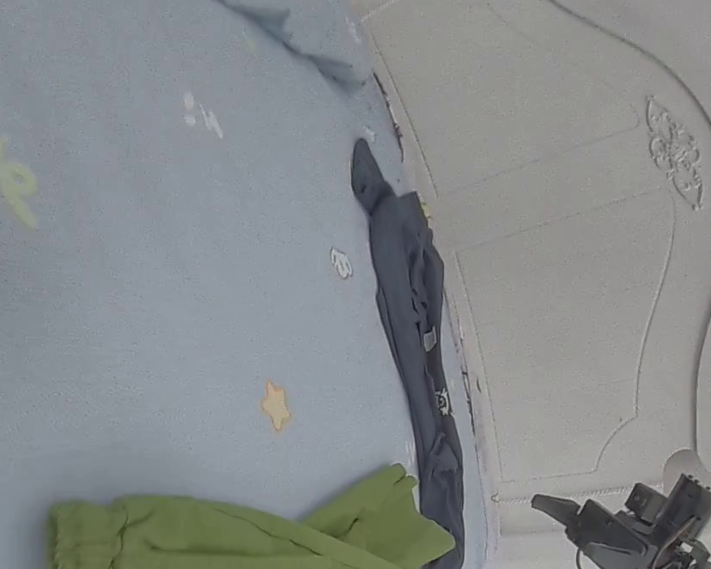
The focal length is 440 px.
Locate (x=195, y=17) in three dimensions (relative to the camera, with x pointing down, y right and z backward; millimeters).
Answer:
(-281, -140, -418)

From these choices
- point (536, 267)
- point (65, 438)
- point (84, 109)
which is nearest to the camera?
point (65, 438)

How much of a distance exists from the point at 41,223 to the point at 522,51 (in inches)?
43.45

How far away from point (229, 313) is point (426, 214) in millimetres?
827

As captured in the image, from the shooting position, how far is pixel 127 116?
0.881 ft

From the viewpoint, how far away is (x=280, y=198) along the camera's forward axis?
43.1 centimetres

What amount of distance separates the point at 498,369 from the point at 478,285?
17.9cm

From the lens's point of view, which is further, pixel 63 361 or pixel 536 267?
pixel 536 267

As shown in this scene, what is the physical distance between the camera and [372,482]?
1.320ft

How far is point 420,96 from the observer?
1108mm

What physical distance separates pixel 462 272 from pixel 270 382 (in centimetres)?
77.3

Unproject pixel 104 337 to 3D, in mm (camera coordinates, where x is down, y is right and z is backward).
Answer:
(24, -122, -196)

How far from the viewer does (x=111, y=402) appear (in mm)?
187

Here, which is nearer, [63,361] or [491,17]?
[63,361]

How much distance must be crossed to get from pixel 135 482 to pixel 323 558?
13.2 cm

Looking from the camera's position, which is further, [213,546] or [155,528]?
[213,546]

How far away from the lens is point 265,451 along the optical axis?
0.952ft

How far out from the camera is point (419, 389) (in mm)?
630

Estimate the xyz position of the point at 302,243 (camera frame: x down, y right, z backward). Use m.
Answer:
(-0.041, -0.050, -0.445)

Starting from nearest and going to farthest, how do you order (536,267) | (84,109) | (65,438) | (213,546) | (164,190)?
(65,438) < (213,546) < (84,109) < (164,190) < (536,267)

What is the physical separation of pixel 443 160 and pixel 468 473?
0.662m

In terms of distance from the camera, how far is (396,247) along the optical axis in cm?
70.1

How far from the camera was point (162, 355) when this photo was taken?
0.753 ft
